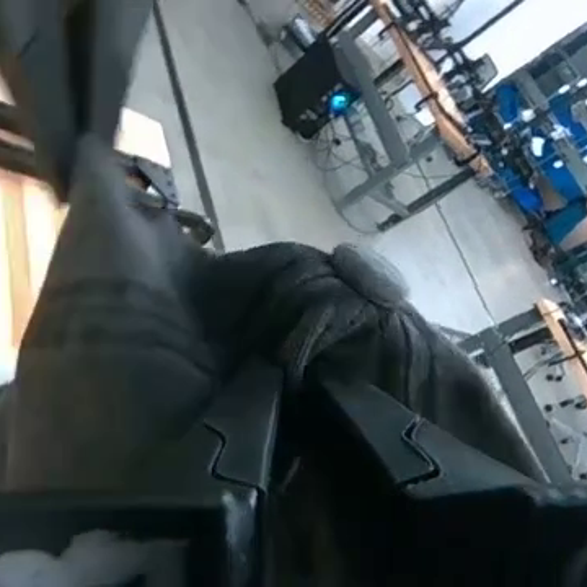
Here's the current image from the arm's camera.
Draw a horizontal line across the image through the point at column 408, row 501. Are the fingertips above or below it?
above
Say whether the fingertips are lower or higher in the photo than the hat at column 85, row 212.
lower
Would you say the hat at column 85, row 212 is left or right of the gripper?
left
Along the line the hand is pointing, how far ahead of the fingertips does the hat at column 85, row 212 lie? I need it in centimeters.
2.3
